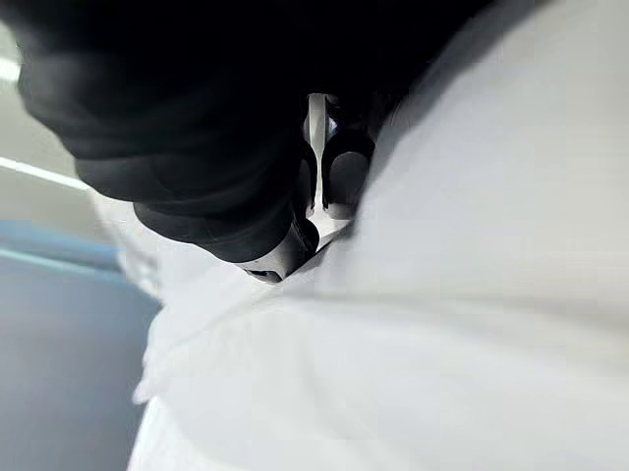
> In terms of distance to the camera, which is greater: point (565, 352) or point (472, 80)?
Point (472, 80)
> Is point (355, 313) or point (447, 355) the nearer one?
Point (447, 355)
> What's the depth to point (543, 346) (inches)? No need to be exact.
About 2 inches
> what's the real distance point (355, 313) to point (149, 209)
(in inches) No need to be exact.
About 2 inches
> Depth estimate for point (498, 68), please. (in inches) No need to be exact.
About 3 inches
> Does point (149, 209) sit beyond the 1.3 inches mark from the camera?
Yes
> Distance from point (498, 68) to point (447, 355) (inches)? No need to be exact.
About 3 inches
